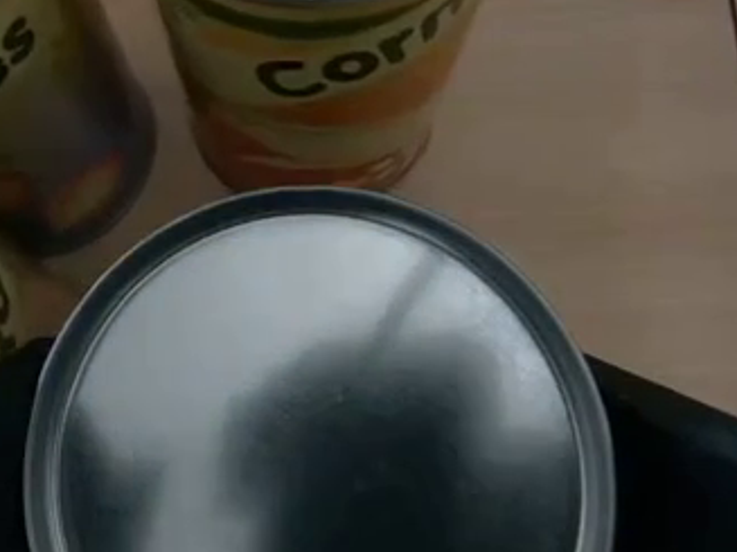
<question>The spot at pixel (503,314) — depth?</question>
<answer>About 8.3 cm.</answer>
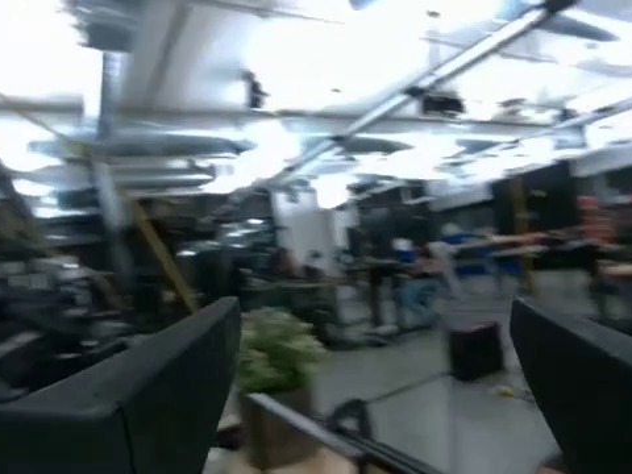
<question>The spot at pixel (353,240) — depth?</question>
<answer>About 487.9 cm.</answer>
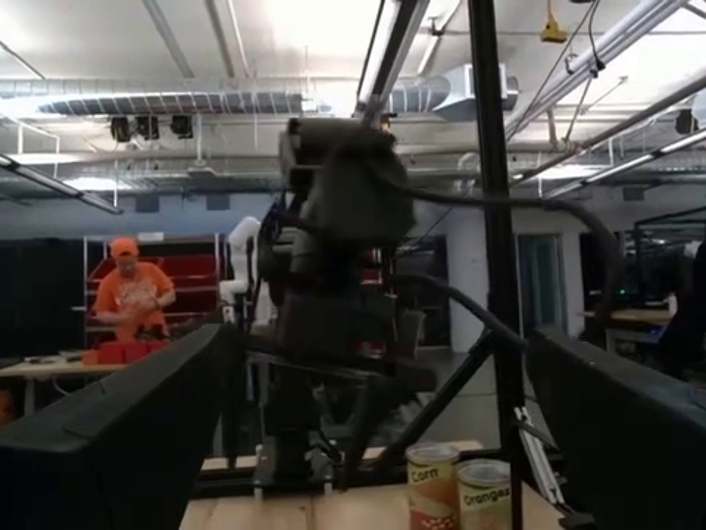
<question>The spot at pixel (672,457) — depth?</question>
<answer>About 7.0 cm.</answer>
